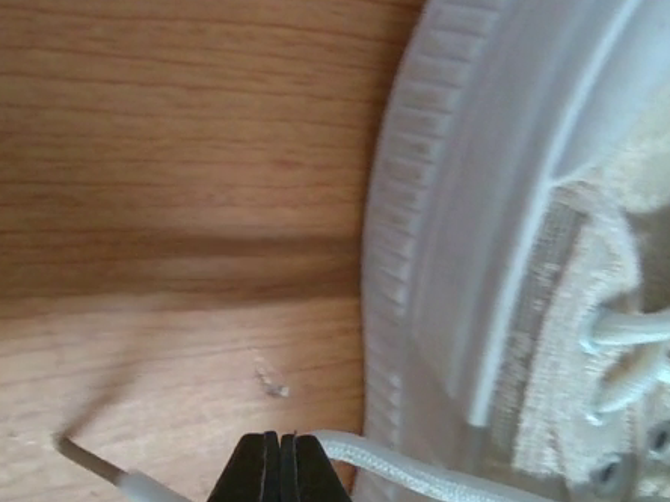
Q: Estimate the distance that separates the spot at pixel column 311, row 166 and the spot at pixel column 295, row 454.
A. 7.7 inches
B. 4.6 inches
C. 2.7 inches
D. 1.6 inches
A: C.
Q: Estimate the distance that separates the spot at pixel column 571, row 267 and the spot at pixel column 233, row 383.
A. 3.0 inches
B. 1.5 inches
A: A.
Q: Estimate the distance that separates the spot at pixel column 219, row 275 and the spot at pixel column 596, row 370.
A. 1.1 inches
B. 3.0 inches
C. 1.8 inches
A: B.
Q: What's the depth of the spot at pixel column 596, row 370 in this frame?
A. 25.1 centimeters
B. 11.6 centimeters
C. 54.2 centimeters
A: B.
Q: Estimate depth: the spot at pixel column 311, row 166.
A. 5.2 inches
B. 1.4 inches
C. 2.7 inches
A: A.
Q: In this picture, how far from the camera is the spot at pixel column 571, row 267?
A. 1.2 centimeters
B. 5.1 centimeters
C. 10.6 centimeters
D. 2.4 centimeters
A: C.
